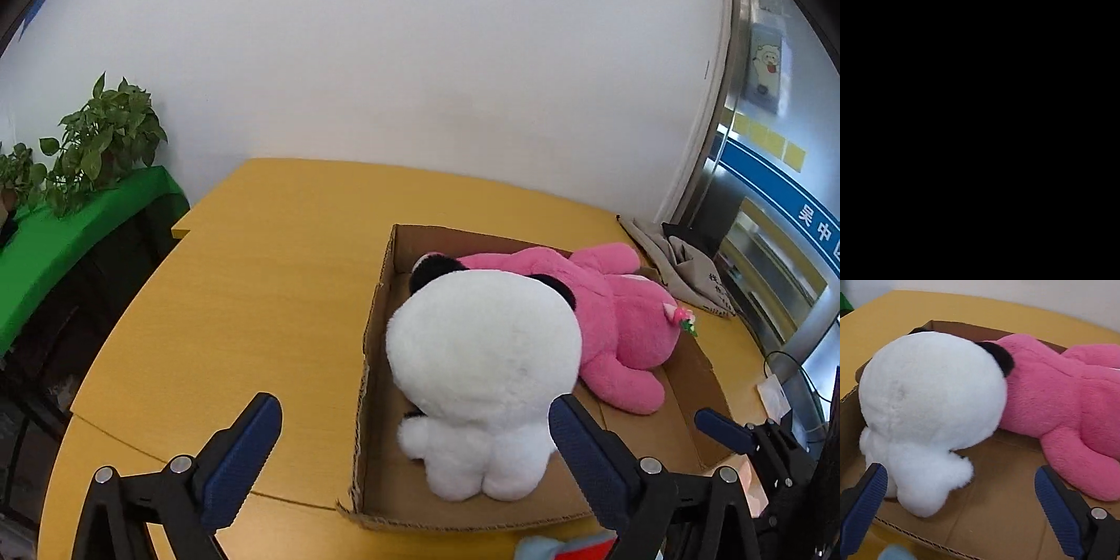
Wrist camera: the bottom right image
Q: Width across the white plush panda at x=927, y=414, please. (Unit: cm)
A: 13.4 centimetres
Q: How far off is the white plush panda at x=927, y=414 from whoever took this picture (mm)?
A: 192 millimetres
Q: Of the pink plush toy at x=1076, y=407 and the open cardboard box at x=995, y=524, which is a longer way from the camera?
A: The pink plush toy
